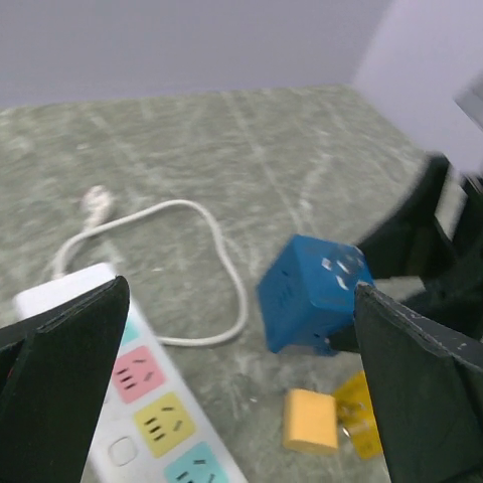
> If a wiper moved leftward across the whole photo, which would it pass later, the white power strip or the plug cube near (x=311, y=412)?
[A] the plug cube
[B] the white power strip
B
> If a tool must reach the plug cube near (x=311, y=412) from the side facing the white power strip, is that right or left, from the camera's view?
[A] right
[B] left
B
